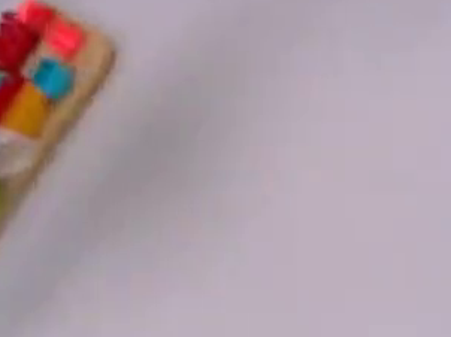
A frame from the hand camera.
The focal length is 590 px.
- Width of the yellow block @ x=26, y=118 please.
Options: 0.017 meters | 0.054 meters | 0.025 meters | 0.037 meters
- 0.037 meters
- Give me the depth of the yellow block @ x=26, y=118.
Options: 0.610 meters | 1.089 meters
- 0.610 meters
